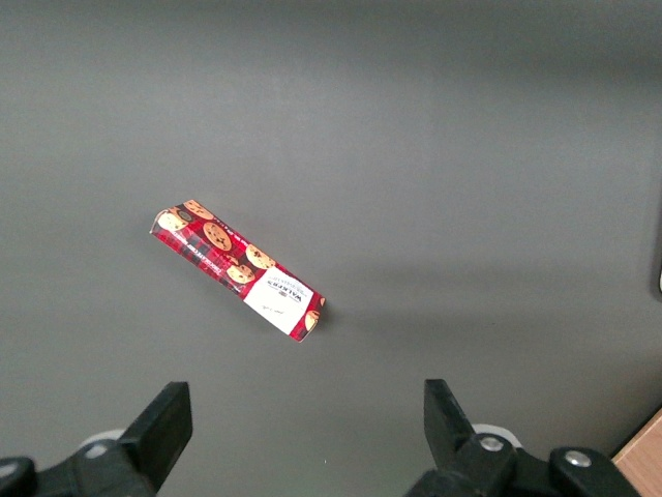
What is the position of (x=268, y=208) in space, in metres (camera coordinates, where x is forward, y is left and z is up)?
(0.541, 0.088, 0.061)

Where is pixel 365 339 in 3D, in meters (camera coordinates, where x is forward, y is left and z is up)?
(0.583, -0.046, -0.124)

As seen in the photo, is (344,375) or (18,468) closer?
(18,468)

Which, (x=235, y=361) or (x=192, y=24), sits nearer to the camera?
(x=192, y=24)

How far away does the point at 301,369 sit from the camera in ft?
1.939

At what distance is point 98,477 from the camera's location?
0.285 feet

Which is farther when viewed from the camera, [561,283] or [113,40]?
[561,283]

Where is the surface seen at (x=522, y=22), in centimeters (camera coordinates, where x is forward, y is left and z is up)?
(49.3, -23.4, 28.7)

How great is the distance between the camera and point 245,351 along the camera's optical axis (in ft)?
1.910

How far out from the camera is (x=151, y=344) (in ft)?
1.891

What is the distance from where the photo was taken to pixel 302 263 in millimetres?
558

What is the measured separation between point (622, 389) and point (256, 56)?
2.333 feet

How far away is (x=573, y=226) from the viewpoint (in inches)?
21.72

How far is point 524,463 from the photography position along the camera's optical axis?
0.323ft

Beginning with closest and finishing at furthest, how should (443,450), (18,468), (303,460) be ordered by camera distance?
(18,468) < (443,450) < (303,460)

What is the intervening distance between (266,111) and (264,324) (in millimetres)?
291

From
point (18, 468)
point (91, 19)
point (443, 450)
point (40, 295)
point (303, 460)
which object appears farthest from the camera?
point (303, 460)

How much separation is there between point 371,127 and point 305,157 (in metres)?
0.094

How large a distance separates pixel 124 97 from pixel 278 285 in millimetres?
310

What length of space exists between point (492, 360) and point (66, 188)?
0.644 meters

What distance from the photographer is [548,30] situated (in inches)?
19.57

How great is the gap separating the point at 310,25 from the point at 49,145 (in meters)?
0.371

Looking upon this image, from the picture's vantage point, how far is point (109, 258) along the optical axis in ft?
1.796
